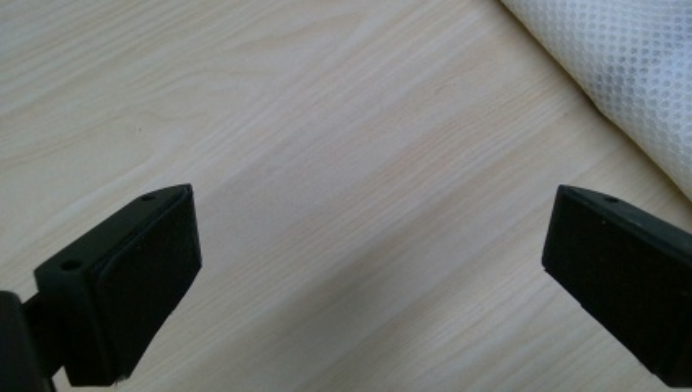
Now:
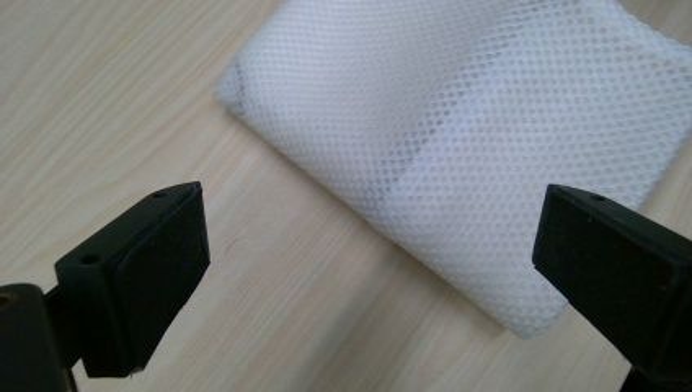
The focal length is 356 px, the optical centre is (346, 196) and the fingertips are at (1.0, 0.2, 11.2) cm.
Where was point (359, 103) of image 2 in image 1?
out of view
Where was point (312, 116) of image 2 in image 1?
out of view
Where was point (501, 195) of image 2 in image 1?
out of view
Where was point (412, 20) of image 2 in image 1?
out of view
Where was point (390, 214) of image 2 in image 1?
[624, 105]
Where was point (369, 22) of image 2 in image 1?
out of view
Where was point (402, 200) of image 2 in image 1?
[642, 92]
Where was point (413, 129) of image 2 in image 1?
[679, 24]
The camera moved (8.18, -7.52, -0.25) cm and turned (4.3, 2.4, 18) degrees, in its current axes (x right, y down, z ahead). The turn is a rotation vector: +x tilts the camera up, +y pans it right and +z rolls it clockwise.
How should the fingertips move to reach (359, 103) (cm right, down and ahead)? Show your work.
Match in image 1: out of view, so can't triangulate
Estimated depth ≈ 19.1 cm
Right of the camera = (x - centre x) * depth / focal length = (359 - 346) * 19.1 / 356 = 0.7 cm
Down from the camera = (y - centre y) * depth / focal length = (103 - 196) * 19.1 / 356 = -5.0 cm
Offset = (right, down, depth) - fingertips = (0.7, -5.0, 19.1) - (1.0, 0.2, 11.2) = (-0.3, -5.2, 7.9) cm
Between the fingers? no
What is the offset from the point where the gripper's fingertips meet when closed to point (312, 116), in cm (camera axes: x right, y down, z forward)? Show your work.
Match in image 1: out of view, so can't triangulate
Estimated depth ≈ 19.3 cm
Right of the camera = (x - centre x) * depth / focal length = (312 - 346) * 19.3 / 356 = -1.8 cm
Down from the camera = (y - centre y) * depth / focal length = (116 - 196) * 19.3 / 356 = -4.3 cm
Offset = (right, down, depth) - fingertips = (-1.8, -4.3, 19.3) - (1.0, 0.2, 11.2) = (-2.8, -4.5, 8.1) cm
Between the fingers? no
